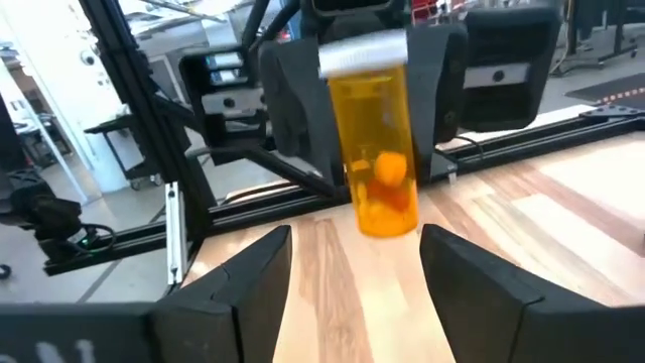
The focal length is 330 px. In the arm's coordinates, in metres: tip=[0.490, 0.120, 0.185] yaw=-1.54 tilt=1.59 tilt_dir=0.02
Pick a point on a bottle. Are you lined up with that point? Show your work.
Bottle: pixel (375, 151)
Going straight down, the gripper lands at: (358, 238)
Offset right in the image ≈ 0.013 m
Offset up in the image ≈ 0.000 m
Image right, in the arm's axes = (cos(yaw), sin(yaw)) = (cos(-1.54), sin(-1.54)) = (0.031, -1.000)
Image up, in the arm's axes = (-sin(yaw), cos(yaw)) = (1.000, 0.031)
Move = offset right * image right + offset up * image up = 0.013 * (0.031, -1.000) + 0.000 * (1.000, 0.031) = (0.000, -0.013) m
New position = tip + move = (0.490, 0.120) + (0.000, -0.013) = (0.490, 0.107) m
Distance to move = sqrt(0.000^2 + (-0.013)^2) = 0.013 m
Lined up (within 0.02 m)? 0.013 < 0.02, so yes
